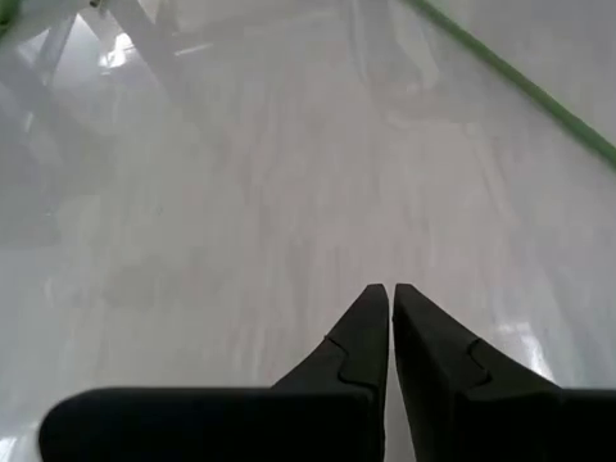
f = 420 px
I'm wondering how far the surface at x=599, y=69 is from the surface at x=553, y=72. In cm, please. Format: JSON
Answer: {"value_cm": 1.7}
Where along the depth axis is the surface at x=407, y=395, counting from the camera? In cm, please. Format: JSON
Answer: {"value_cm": 8.4}
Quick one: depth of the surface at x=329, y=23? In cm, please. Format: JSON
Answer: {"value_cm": 21.8}
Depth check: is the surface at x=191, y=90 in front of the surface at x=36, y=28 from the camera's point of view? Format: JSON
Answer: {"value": true}
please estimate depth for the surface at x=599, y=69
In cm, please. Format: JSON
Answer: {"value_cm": 15.3}
